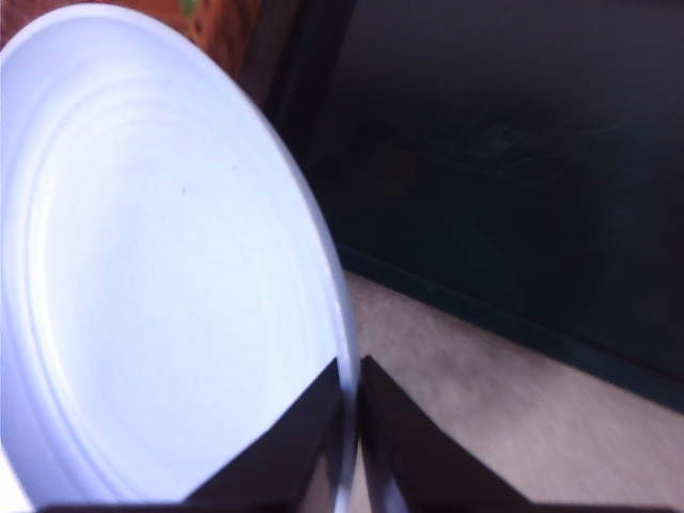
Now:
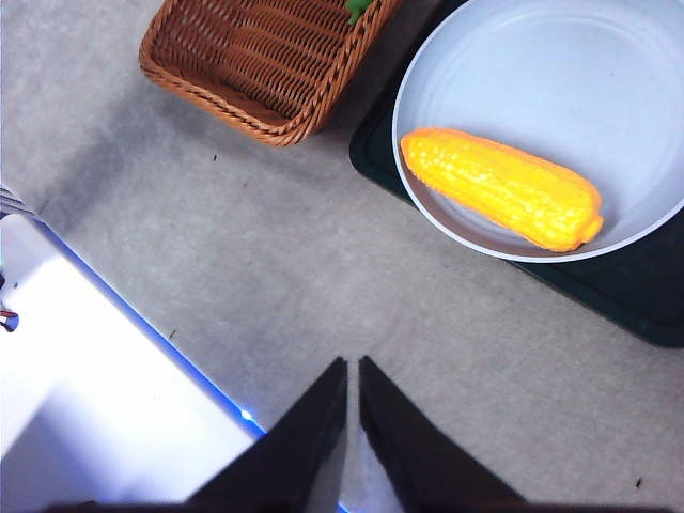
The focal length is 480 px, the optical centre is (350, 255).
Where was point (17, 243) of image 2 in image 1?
out of view
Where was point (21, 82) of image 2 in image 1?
out of view
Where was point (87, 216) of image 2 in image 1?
out of view
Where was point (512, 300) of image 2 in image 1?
[491, 381]
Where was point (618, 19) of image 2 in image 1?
out of view
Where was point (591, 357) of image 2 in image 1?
[625, 455]
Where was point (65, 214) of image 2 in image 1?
out of view
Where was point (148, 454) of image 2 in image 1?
out of view
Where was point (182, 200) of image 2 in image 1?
hidden
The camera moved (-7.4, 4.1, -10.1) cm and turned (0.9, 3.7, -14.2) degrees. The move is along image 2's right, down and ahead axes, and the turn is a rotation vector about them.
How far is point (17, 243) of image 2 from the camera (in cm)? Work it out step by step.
Match in image 1: out of view, so can't triangulate
Depth by eye ~ 50.2 cm
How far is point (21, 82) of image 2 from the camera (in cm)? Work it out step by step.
Match in image 1: out of view, so can't triangulate
Depth by eye ~ 57.1 cm
